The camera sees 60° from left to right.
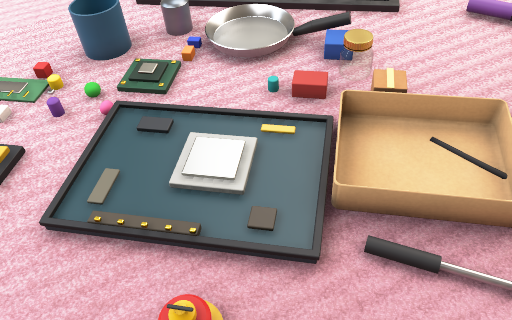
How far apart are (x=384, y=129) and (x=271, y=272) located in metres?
0.28

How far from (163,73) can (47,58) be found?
25.7 cm

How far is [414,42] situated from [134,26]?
553mm

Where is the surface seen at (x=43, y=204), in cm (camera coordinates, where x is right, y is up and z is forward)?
(-28.3, -5.9, 59.4)

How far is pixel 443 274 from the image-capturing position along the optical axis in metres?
0.49

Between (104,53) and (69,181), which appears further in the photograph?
(104,53)

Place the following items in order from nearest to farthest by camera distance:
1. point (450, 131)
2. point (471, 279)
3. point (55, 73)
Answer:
point (471, 279) < point (450, 131) < point (55, 73)

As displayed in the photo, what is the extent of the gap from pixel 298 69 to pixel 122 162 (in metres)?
0.34

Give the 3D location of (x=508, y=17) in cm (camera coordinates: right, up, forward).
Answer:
(47.0, 26.5, 83.1)

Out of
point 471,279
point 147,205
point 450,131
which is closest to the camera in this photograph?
point 471,279

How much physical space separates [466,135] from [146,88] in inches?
19.71

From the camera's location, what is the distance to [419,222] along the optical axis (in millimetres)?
537

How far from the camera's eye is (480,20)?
851 mm

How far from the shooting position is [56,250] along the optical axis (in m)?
0.54

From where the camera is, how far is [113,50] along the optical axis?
0.83 m

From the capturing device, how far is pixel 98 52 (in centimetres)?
82.3

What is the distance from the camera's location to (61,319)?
478 mm

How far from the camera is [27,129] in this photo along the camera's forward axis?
706mm

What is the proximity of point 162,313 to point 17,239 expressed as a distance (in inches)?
9.69

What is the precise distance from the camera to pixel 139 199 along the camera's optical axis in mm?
575

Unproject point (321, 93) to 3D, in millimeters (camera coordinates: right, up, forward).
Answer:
(103, 105, 705)

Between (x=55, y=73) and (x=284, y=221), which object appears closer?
(x=284, y=221)

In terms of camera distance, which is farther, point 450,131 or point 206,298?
point 450,131
